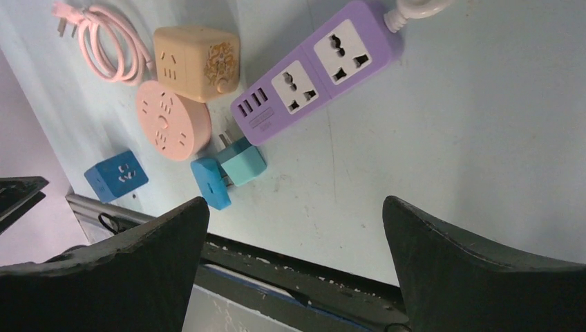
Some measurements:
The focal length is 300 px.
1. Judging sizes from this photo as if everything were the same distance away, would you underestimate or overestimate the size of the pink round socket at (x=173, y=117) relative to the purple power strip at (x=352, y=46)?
underestimate
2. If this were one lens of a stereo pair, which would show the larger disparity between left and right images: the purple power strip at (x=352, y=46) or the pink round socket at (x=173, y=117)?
the purple power strip
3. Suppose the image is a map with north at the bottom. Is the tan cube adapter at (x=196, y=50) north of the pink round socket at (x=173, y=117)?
no
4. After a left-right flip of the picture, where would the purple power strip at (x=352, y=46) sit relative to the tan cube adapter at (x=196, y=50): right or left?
left
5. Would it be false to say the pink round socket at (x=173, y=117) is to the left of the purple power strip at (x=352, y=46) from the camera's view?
no
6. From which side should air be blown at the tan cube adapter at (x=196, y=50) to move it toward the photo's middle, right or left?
left
